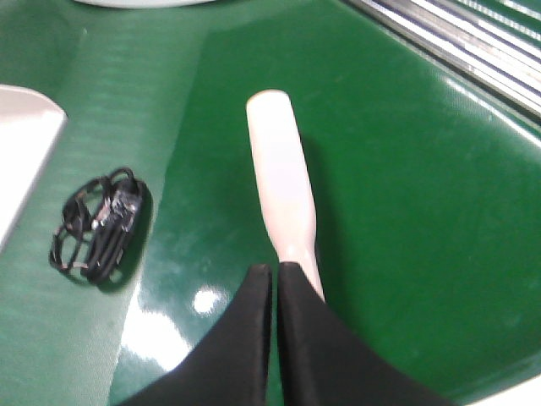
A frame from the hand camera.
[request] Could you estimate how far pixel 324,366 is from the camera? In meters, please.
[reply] 0.068 m
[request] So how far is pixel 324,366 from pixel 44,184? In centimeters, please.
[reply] 39.8 cm
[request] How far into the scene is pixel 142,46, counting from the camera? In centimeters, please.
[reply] 48.9 cm
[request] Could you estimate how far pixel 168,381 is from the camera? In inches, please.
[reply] 2.6 in
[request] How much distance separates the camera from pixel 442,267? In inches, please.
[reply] 12.2 in
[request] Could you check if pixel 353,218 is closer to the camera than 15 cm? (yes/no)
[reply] No
